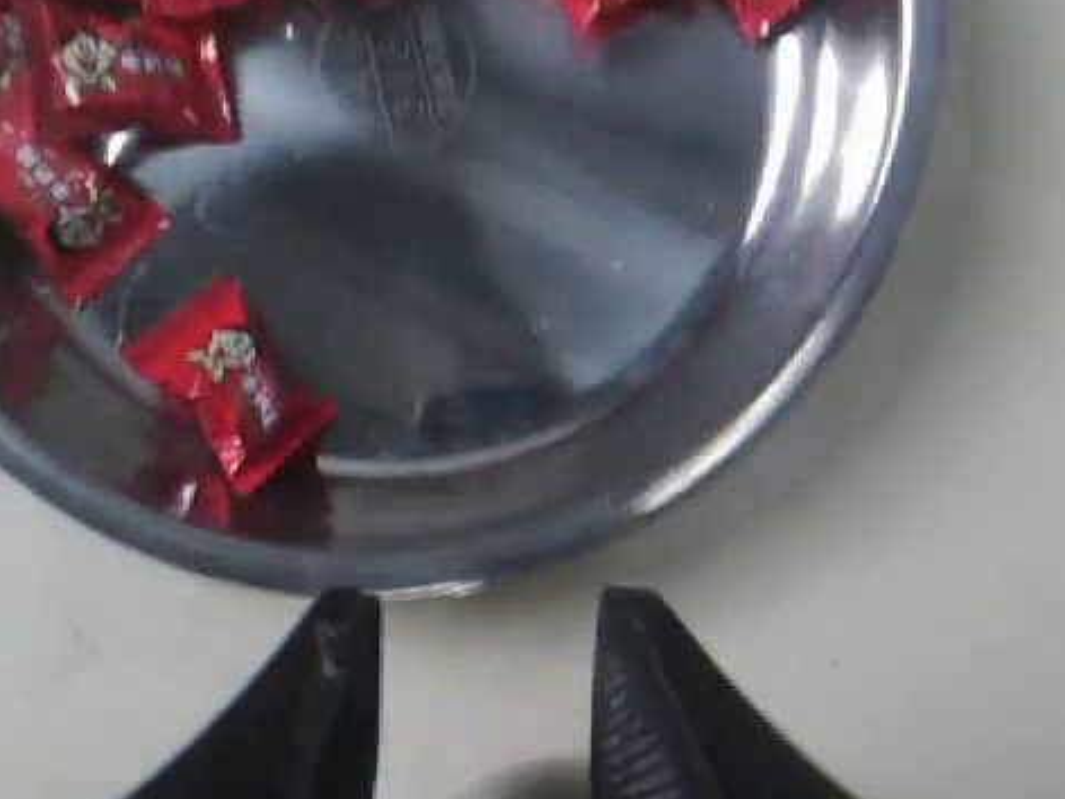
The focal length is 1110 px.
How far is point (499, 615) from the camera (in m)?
0.251
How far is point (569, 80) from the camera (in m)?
0.263
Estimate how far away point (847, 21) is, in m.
0.243
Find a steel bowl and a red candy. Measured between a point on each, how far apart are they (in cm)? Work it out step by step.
Steel bowl: at (562, 260), depth ≈ 26.1 cm
Red candy: at (208, 357), depth ≈ 24.5 cm
Gap in the image plane ≈ 8.2 cm
Depth gap = 26.1 − 24.5 = 1.6 cm
Straight-line distance = √(gap in the image plane² + depth gap²) = √(8.2² + 1.6²) = 8.4 cm
